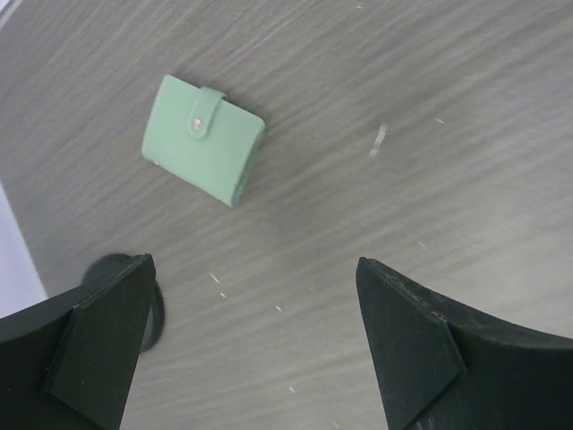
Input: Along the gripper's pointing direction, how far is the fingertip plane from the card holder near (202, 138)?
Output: 17.5 centimeters
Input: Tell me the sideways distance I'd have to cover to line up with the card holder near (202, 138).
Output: 4.5 centimeters left
